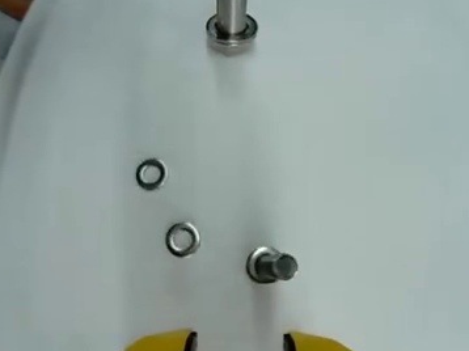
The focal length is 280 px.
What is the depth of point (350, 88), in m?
0.171
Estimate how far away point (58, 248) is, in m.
0.151
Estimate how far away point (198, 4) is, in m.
0.187
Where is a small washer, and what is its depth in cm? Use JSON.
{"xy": [185, 227], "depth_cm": 15.3}
